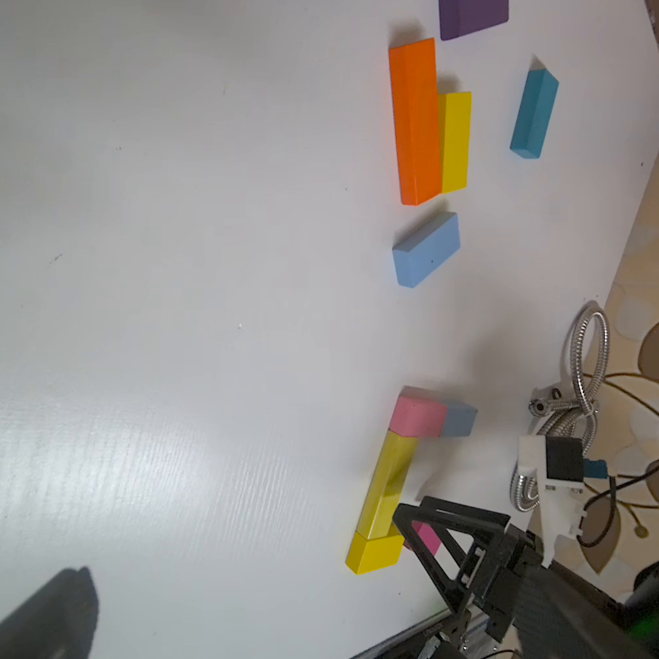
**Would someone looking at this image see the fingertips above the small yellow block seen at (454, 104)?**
no

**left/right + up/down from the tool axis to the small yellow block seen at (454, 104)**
right by 0.099 metres, up by 0.090 metres

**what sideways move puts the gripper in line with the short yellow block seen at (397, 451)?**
right by 0.075 metres

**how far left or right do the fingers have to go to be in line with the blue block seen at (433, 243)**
right by 0.092 metres

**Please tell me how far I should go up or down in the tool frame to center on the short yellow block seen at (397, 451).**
down by 0.152 metres

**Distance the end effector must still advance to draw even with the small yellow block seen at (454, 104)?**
roughly 0.269 metres

